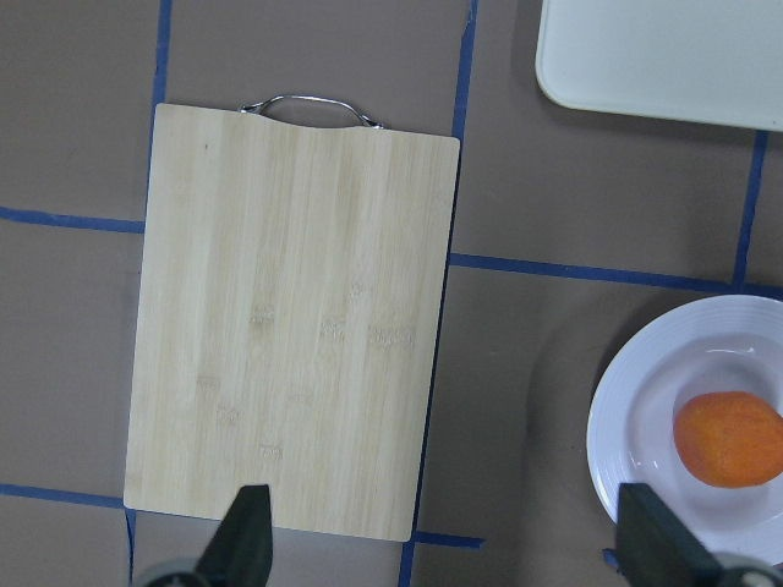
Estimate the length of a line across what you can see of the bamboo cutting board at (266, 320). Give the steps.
Real size ≈ 24.2 cm
Opposite edges: (139, 305), (434, 340)
Size in pixels = √((434 - 139)² + (340 - 305)²) = 297 px
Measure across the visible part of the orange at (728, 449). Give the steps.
Real size ≈ 7.0 cm
Opposite edges: (728, 391), (728, 487)
Size in pixels = 487 - 391 = 96 px
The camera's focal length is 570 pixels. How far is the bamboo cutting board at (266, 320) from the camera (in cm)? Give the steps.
Depth = focal length × real size / size in pixels = 570 × 24.2 / 297 = 46.4 cm
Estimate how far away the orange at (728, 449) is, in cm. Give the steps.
Depth = focal length × real size / size in pixels = 570 × 7.0 / 96 = 41.6 cm
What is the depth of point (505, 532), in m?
0.488
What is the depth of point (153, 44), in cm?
45.4
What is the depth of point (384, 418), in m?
0.466
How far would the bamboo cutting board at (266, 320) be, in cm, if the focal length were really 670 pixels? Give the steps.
Depth = focal length × real size / size in pixels = 670 × 24.2 / 297 = 54.6 cm
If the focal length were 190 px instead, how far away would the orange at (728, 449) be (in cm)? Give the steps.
Depth = focal length × real size / size in pixels = 190 × 7.0 / 96 = 13.9 cm
